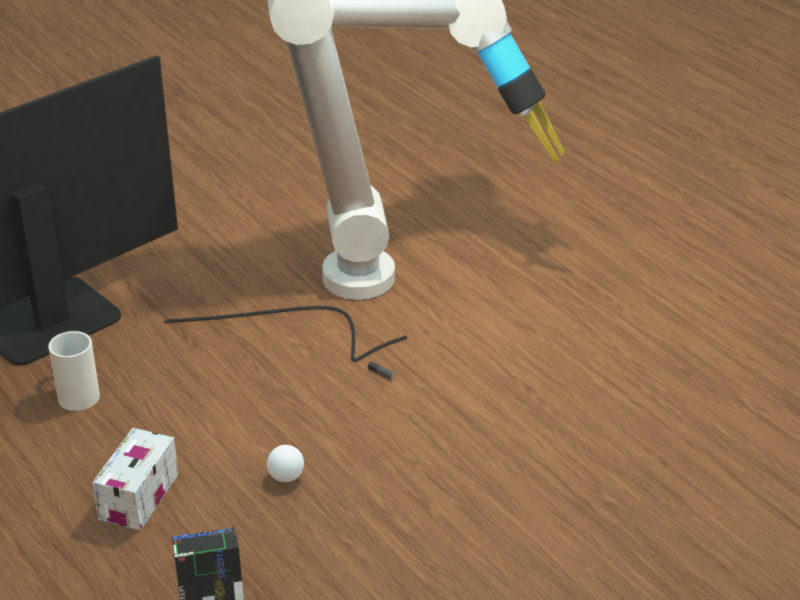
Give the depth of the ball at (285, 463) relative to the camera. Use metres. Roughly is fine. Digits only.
2.3
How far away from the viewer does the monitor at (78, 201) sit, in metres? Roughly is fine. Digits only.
2.6
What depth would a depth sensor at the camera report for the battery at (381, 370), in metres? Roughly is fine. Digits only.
2.5
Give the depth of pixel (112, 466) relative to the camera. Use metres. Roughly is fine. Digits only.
2.2
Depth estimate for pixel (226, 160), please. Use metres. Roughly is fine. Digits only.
3.1
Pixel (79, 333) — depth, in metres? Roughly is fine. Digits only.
2.4
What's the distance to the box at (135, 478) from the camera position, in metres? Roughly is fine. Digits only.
2.2
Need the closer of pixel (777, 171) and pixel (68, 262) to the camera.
pixel (68, 262)
